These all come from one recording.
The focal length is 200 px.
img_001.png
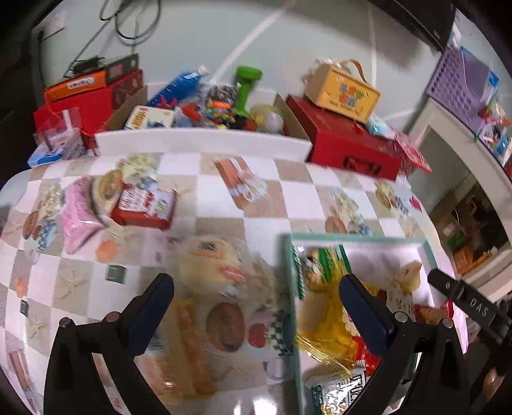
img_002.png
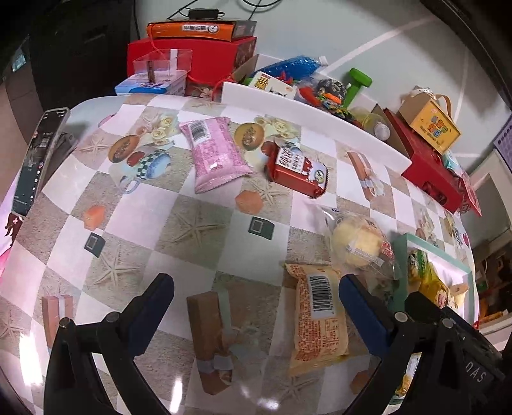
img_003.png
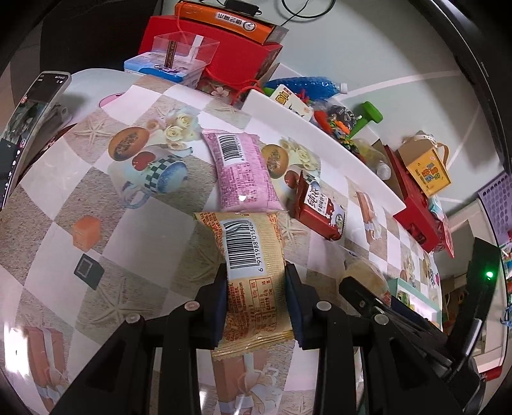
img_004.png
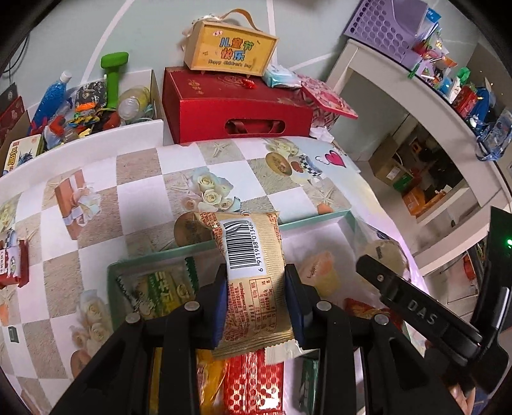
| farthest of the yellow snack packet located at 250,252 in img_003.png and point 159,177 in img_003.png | point 159,177 in img_003.png |
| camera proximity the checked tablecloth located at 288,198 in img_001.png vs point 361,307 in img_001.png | point 361,307 in img_001.png |
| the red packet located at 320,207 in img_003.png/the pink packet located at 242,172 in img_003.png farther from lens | red packet |
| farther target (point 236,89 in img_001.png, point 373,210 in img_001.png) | point 236,89 in img_001.png |
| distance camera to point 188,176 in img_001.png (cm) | 25.9 |
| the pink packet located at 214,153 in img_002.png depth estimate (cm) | 18.5 |
